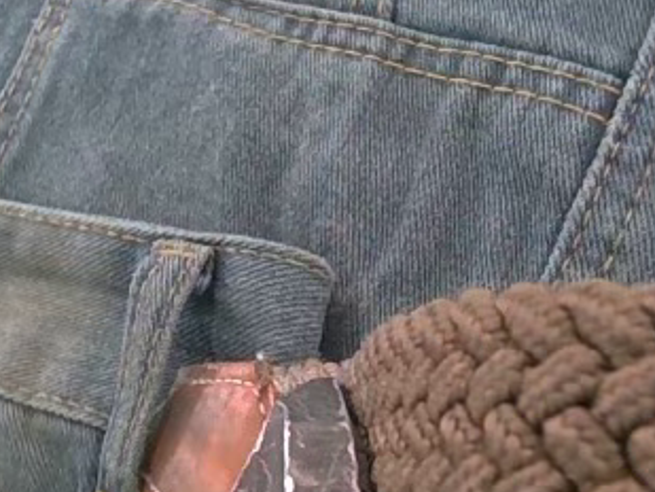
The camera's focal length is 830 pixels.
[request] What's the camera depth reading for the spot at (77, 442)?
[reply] Approximately 6.4 inches.
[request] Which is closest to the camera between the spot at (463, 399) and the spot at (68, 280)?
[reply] The spot at (463, 399).
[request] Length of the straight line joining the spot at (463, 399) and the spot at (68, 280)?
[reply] Approximately 5.0 inches.
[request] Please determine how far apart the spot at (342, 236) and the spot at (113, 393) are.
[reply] Approximately 2.2 inches.
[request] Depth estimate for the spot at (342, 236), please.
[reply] Approximately 6.5 inches.
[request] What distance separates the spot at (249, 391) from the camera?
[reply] Approximately 4.8 inches.
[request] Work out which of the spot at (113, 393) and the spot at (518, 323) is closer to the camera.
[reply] The spot at (518, 323).
